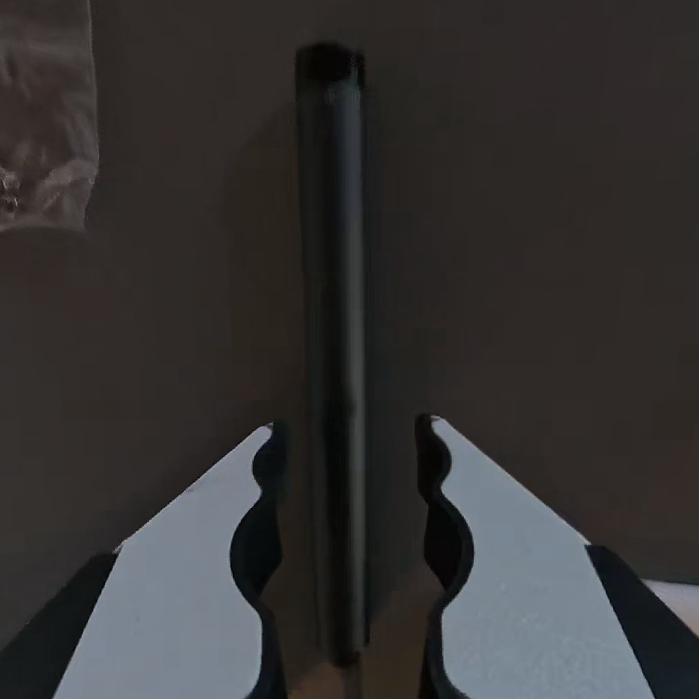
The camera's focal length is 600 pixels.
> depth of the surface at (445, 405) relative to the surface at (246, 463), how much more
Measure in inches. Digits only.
2.0
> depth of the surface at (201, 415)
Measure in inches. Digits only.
6.9
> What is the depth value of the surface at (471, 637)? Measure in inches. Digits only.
2.8
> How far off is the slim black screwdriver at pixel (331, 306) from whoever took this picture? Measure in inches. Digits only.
6.2
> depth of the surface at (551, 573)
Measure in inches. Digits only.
3.3
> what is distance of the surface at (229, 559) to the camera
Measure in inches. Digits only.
3.4
